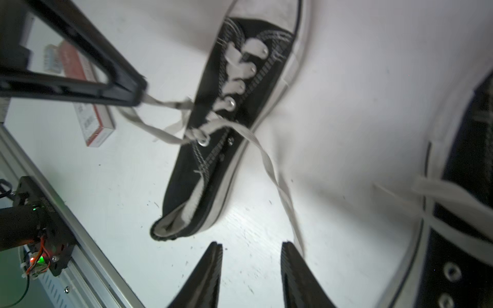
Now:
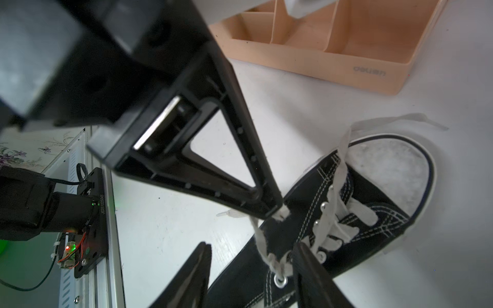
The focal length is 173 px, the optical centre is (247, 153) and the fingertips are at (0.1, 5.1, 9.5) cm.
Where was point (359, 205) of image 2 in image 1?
[248, 42]
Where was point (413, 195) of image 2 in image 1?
[287, 9]
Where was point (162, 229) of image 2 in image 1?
[114, 188]
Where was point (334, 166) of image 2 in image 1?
[226, 28]
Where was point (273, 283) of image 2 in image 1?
[199, 145]
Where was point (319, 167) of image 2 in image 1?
[217, 38]
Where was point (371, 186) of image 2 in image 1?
[255, 22]
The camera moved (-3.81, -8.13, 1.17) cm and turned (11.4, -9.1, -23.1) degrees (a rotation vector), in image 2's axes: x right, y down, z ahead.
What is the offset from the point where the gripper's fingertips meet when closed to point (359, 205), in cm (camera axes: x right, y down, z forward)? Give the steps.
In image 1: (248, 42)
Lens distortion: small, but non-square pixels can throw off triangulation
Estimated depth: about 13.5 cm
Right of the camera: about 8.8 cm
Down from the camera: about 3.8 cm
Offset = (right, down, depth) - fingertips = (8.8, 3.8, 13.5) - (0.1, 5.1, 9.5) = (8.7, -1.3, 4.0) cm
Would closing now pinch that exact spot? no
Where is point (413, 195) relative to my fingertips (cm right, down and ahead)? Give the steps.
In image 1: (287, 9)
Lens distortion: small, but non-square pixels can throw off triangulation
Estimated depth: about 12.9 cm
Right of the camera: about 12.4 cm
Down from the camera: about 2.9 cm
Offset = (right, down, depth) - fingertips = (12.4, 2.9, 12.9) - (0.1, 5.1, 9.5) = (12.3, -2.2, 3.4) cm
Would closing now pinch that exact spot? no
